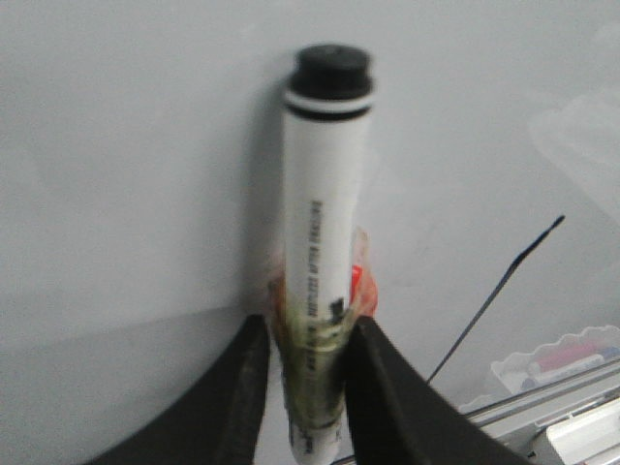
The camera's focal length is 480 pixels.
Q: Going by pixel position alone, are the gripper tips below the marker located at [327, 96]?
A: Yes.
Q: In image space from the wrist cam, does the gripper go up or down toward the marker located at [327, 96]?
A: Up.
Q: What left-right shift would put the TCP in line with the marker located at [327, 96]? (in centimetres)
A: Right by 0.3 centimeters.
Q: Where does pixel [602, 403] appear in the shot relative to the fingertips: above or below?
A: Below.
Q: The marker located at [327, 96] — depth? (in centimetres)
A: 7.9 centimeters.
